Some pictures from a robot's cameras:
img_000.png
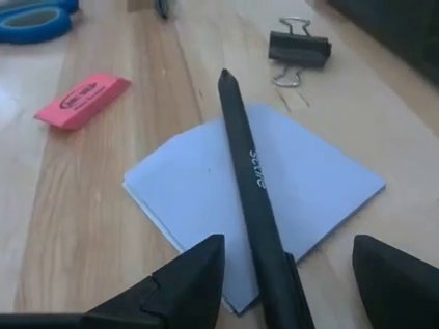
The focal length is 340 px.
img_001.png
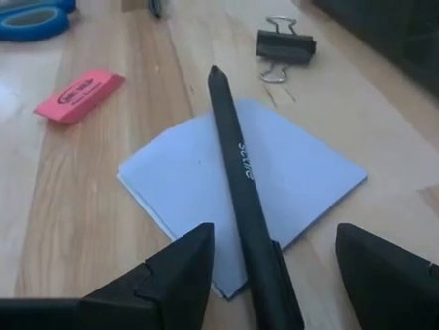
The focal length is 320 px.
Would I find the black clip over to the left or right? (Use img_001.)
Right.
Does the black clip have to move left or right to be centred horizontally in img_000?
Left.
